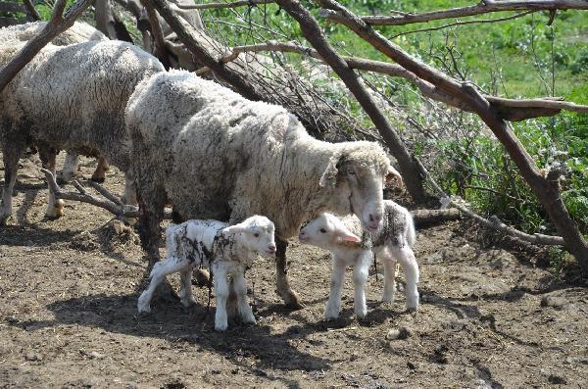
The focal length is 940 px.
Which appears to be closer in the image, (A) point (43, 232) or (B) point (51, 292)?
(B) point (51, 292)

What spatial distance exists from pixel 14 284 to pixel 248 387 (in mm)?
2748

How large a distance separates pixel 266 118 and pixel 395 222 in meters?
1.26

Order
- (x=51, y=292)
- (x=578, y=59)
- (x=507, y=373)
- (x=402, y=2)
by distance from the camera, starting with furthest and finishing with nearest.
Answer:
(x=402, y=2), (x=578, y=59), (x=51, y=292), (x=507, y=373)

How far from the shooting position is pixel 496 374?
6.13 meters

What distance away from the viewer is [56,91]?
31.2ft

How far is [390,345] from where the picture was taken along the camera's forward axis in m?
6.52

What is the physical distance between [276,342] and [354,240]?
900 millimetres

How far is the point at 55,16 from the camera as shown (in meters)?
8.98

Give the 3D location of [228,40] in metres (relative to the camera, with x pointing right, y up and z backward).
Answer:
(-0.84, 1.98, -12.06)

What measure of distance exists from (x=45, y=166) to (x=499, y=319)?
535 cm

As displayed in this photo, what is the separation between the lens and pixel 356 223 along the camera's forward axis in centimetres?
709

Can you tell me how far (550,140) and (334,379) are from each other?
4.18m

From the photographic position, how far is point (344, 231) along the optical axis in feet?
22.0

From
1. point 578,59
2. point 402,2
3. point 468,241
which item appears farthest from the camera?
point 402,2

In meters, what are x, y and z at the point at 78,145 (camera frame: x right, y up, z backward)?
(-2.21, 0.50, -9.60)

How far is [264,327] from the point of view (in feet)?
22.5

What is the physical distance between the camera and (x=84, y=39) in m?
10.7

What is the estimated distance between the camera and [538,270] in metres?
8.29

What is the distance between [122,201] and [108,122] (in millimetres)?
1030

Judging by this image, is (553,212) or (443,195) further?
(443,195)

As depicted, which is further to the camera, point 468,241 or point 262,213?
point 468,241

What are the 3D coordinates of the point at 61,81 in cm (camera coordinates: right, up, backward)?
(-236, 114, -950)
